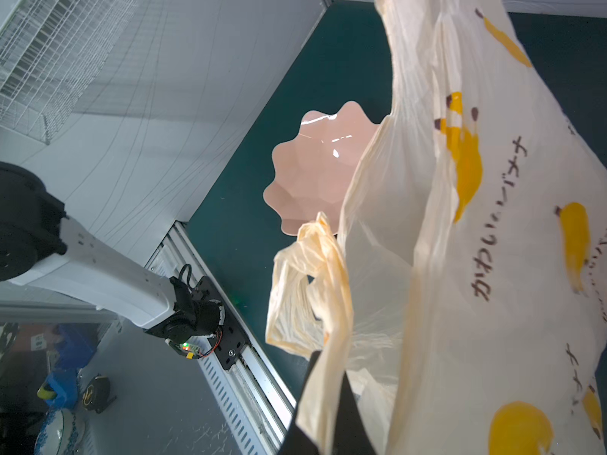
Of the surface at [268, 360] and the surface at [240, 201], the more remote from the camera is the surface at [240, 201].
The depth of the surface at [78, 405] is 751 mm.
Between the surface at [369, 60] and the surface at [64, 240], the object deeper in the scene is the surface at [369, 60].
